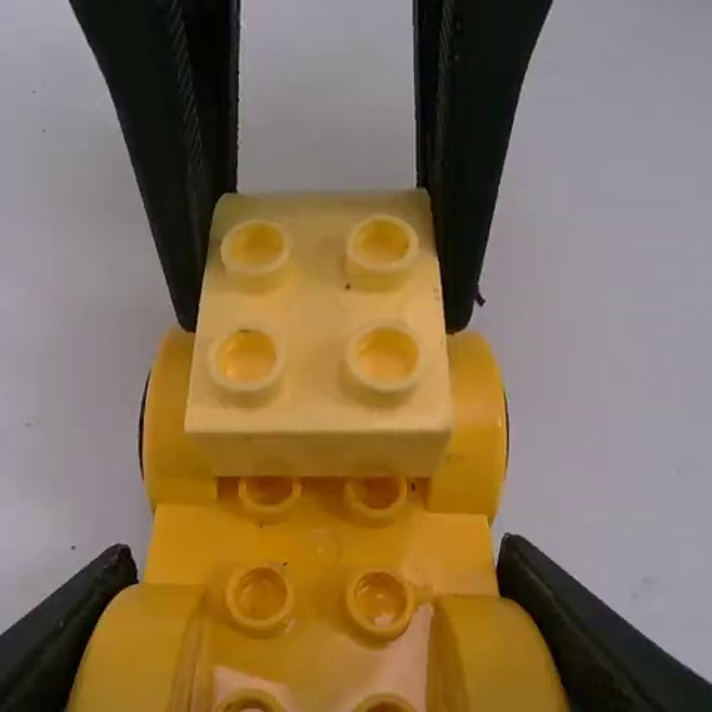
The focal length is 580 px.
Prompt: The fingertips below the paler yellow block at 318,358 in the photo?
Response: Yes.

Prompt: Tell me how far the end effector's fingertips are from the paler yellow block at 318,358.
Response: Approximately 4.0cm.

